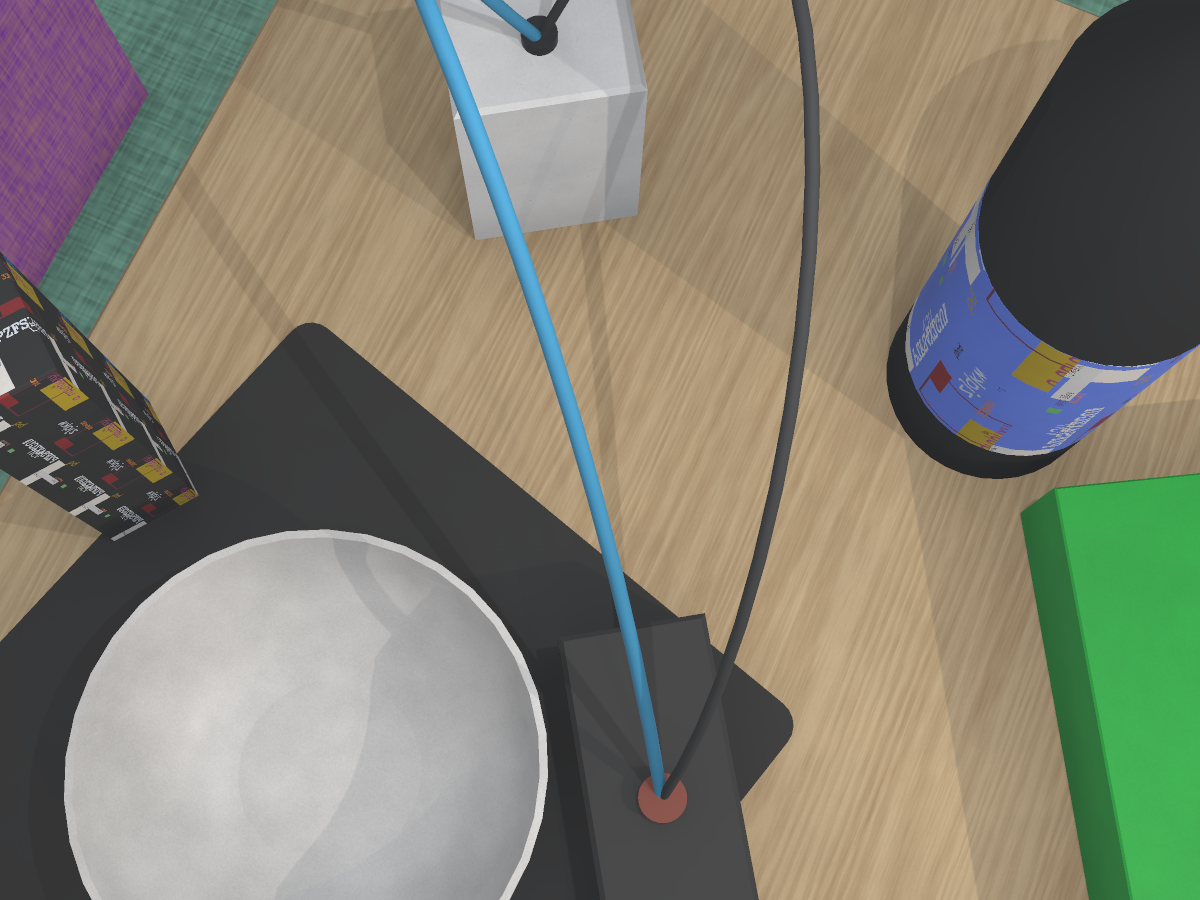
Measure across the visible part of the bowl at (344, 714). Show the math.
Real size: about 16.9 cm
Opposite edges: (75, 714), (541, 714)
Apparent size = 541 - 75 = 466 px
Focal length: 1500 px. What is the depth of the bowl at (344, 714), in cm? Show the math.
Depth = focal length * real size / apparent size = 1500 * 16.9 / 466 = 54.4 cm
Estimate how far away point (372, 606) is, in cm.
59.2
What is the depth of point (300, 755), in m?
0.59
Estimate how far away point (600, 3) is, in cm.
55.2
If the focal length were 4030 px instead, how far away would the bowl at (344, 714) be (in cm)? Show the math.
Depth = focal length * real size / apparent size = 4030 * 16.9 / 466 = 146.2 cm
